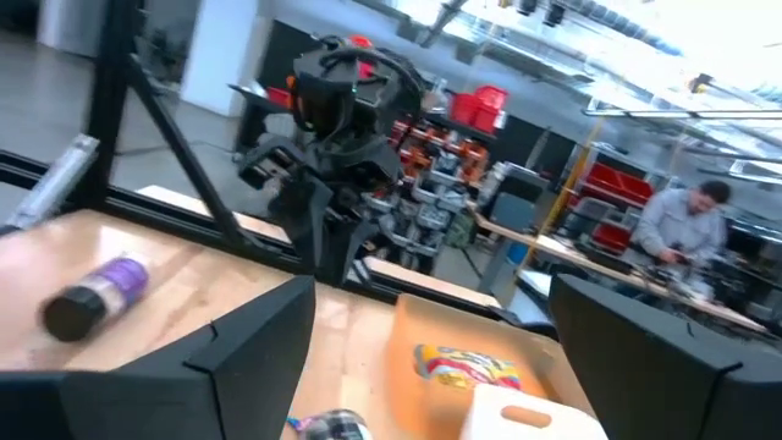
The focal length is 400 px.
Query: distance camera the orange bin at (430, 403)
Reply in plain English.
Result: The orange bin at (430, 403) lies at roughly 386 millimetres from the camera.
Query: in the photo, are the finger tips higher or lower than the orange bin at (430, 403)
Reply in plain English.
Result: In the photo, the finger tips appear higher than the orange bin at (430, 403).
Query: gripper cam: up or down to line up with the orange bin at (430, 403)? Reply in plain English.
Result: Aiming the end effector at the orange bin at (430, 403) requires, in the camera image, a move down.
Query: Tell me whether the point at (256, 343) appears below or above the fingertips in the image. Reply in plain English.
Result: The point at (256, 343) appears below the fingertips in the image.
